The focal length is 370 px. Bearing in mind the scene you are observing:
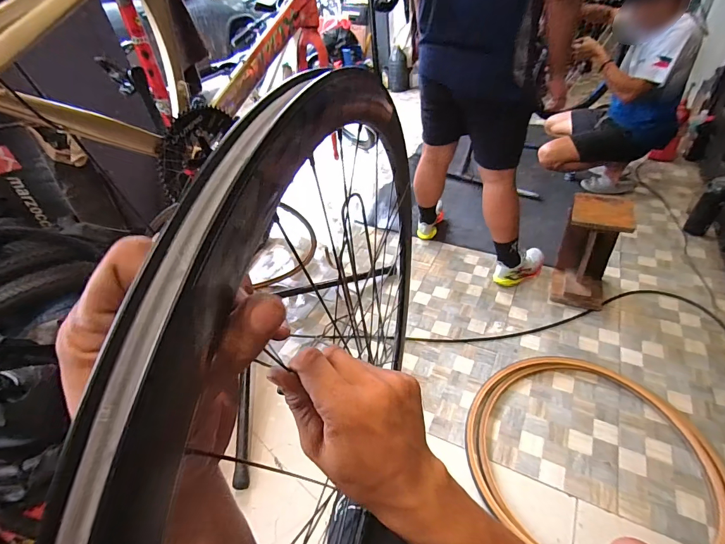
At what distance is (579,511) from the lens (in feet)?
3.213

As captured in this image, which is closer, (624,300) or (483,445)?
(483,445)

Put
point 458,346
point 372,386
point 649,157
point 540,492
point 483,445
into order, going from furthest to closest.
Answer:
point 649,157 → point 458,346 → point 483,445 → point 540,492 → point 372,386

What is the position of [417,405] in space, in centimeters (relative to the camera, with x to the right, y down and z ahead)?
(4.2, 10.1, 28.0)

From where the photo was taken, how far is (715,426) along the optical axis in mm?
1117

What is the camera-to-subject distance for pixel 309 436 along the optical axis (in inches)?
10.08

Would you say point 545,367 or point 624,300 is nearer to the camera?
point 545,367

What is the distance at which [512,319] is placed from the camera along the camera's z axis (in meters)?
1.505

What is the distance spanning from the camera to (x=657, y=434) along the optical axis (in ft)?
3.596

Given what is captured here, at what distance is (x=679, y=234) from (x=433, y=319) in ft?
4.244

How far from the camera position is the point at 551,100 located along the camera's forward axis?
130.7 centimetres

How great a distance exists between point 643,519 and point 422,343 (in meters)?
0.779

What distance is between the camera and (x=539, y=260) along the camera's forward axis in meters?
1.646

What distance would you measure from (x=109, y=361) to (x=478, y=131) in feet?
4.762

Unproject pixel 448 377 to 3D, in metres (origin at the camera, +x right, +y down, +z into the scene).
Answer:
(0.312, 0.384, 1.341)

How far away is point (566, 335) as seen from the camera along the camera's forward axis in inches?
54.81

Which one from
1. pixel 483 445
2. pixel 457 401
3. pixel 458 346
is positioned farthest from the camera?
pixel 458 346

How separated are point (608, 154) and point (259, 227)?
231.9cm

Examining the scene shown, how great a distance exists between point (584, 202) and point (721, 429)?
2.668 feet

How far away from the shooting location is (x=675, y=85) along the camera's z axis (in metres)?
1.666

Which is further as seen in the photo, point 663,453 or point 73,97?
point 73,97

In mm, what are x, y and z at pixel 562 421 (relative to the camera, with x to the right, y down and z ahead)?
(632, 472, 1162)

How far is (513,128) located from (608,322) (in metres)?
0.860
